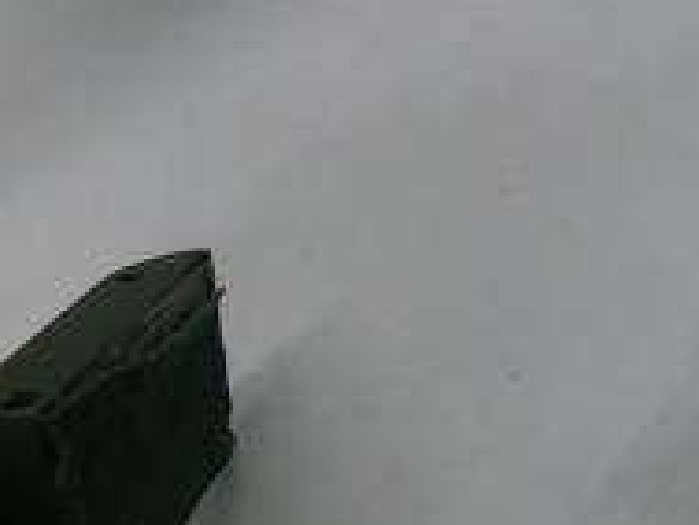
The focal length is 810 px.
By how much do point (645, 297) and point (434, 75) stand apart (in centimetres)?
5.2

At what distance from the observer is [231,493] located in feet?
0.343

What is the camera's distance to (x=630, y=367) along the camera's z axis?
101 millimetres

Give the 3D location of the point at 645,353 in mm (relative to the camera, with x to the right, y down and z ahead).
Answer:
(39, 12, 102)

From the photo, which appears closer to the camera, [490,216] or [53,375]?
[53,375]

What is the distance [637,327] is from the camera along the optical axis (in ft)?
0.341

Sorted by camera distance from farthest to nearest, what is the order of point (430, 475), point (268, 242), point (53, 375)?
point (268, 242), point (430, 475), point (53, 375)

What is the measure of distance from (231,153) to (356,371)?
0.044 m

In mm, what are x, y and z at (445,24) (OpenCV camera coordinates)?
(17, -40, 138)

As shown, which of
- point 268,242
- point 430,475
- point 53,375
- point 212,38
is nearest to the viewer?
point 53,375

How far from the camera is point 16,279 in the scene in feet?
0.423

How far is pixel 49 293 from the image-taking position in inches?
4.96

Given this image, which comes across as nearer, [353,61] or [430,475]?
[430,475]

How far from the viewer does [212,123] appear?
0.136 m

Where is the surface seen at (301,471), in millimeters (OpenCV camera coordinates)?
(-6, 27, 104)

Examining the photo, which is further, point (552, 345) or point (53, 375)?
point (552, 345)

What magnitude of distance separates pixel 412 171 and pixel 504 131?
16 mm

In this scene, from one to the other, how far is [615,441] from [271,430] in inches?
1.76

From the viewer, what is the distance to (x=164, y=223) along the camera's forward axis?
0.128 metres

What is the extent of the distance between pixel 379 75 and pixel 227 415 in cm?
6.2

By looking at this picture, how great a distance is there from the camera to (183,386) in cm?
8.8

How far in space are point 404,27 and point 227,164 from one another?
0.038m

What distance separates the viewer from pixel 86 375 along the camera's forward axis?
0.240ft
